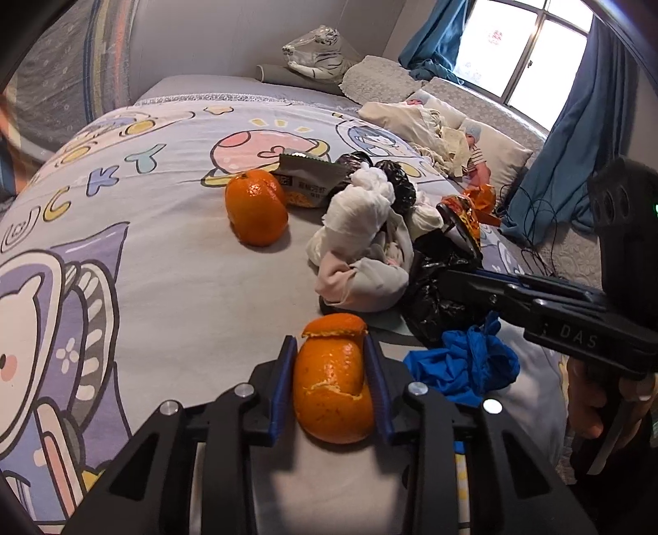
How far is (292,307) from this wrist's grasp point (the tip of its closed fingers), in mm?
32

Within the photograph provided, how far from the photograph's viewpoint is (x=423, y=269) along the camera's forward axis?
0.158 meters

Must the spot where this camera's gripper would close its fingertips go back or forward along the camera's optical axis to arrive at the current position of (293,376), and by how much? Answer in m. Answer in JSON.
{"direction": "back", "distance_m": 0.030}

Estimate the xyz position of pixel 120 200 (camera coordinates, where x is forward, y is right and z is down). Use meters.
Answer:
(0.153, -0.179, -0.068)

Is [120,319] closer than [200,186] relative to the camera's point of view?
Yes

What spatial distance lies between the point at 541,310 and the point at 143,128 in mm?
463

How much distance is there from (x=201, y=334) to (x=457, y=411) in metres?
0.119

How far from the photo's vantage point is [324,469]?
0.089 meters

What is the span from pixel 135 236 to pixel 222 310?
0.092 m

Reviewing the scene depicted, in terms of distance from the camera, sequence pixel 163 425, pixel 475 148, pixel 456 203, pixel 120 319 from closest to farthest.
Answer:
pixel 163 425, pixel 120 319, pixel 456 203, pixel 475 148

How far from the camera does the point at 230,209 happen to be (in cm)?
16.2

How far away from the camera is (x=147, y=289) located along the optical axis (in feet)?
0.389

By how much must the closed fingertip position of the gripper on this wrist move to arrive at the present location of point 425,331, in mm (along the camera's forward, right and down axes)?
(22, 62, -2)

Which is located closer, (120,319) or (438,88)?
(120,319)

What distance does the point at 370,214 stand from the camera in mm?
137

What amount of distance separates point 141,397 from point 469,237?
26.4 centimetres

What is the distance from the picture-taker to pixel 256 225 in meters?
0.162

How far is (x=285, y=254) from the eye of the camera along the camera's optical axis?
6.78 inches

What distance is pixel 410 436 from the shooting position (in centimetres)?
6.4

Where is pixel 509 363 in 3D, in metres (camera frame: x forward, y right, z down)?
(0.128, 0.118, 0.054)

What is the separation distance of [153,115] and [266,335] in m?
0.429

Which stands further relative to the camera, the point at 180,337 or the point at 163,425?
the point at 180,337

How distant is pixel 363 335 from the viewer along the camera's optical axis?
0.112 m

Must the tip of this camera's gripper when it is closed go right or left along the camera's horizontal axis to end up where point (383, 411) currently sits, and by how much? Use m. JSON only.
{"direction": "right", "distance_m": 0.018}

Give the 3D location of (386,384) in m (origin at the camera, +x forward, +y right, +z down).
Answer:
(0.083, 0.020, 0.037)

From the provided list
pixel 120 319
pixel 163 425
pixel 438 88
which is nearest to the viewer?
pixel 163 425

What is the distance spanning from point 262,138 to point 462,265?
28.8 centimetres
